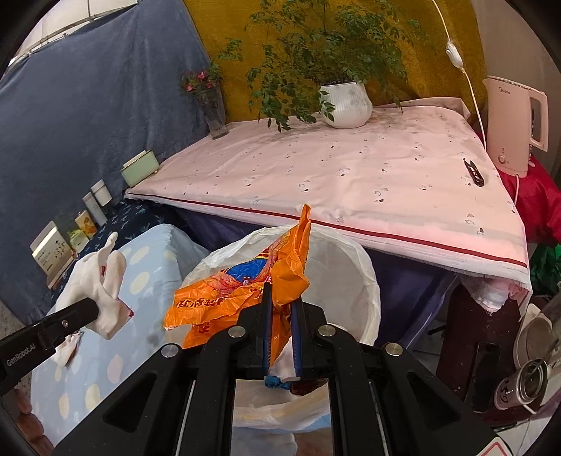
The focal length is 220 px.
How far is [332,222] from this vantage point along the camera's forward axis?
0.881ft

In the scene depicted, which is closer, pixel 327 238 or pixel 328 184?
pixel 327 238

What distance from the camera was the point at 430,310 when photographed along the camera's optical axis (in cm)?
43.5

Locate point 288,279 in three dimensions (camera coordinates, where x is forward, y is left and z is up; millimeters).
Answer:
(108, -3, -22)

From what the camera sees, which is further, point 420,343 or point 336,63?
point 420,343

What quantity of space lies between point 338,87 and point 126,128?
3.404 ft

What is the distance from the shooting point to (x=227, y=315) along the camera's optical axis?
13.7 centimetres

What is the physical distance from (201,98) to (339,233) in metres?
1.09

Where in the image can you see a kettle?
(515,123)

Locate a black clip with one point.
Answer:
(474, 171)

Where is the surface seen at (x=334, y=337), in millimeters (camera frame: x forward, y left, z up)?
(73, -20, -37)

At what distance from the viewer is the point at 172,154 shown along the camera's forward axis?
1086mm

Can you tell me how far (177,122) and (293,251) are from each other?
1262 mm

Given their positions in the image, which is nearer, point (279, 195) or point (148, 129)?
point (279, 195)

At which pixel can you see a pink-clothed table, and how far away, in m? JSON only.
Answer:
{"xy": [351, 175], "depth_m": 0.336}

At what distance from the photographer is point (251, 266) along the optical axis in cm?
17.5

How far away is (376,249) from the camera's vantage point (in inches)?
9.50

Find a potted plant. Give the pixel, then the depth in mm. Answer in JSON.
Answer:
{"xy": [345, 102], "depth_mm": 489}

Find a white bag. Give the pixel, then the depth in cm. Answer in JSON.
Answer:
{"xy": [365, 291], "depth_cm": 20.4}

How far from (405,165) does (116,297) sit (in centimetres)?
42.8

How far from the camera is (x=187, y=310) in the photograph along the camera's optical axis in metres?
0.14

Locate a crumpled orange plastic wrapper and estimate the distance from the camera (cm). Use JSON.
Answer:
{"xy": [245, 298], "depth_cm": 13.9}

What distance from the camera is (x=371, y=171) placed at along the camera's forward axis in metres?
0.33
